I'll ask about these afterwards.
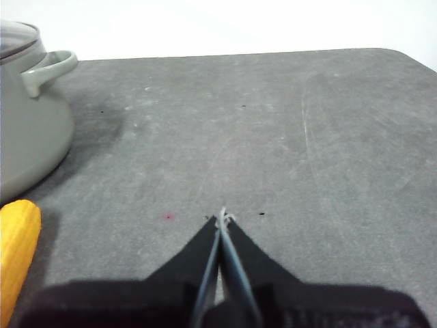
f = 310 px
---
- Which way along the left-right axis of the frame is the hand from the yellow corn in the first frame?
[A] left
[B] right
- [B]
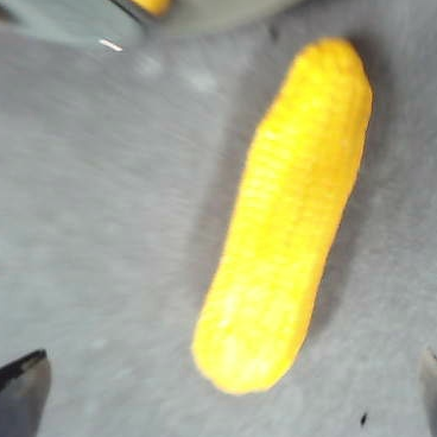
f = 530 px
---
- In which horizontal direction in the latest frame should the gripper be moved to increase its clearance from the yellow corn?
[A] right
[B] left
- [B]
